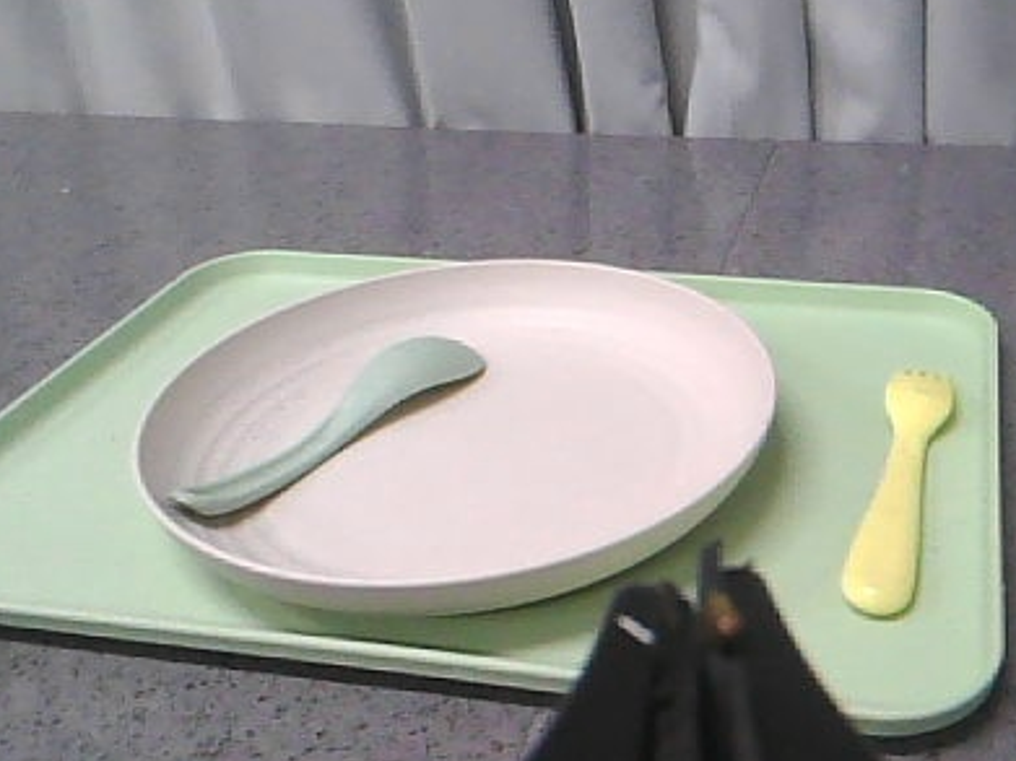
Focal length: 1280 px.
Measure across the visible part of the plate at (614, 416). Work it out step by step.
True size ≈ 21.7 cm
Edge pixels: (136, 474), (771, 404)
Apparent size = √((771 - 136)² + (474 - 404)²) = 639 px
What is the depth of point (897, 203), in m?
0.699
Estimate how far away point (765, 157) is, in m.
0.770
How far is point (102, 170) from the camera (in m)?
0.796
